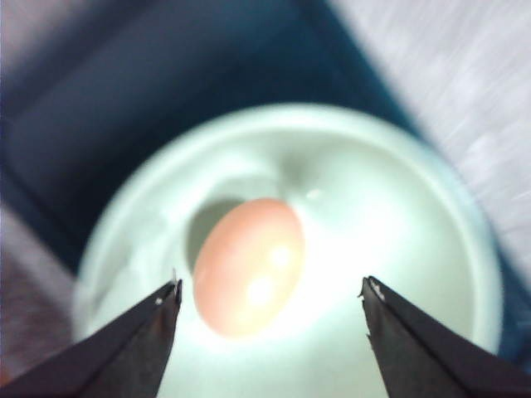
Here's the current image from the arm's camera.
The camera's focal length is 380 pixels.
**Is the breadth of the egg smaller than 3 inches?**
yes

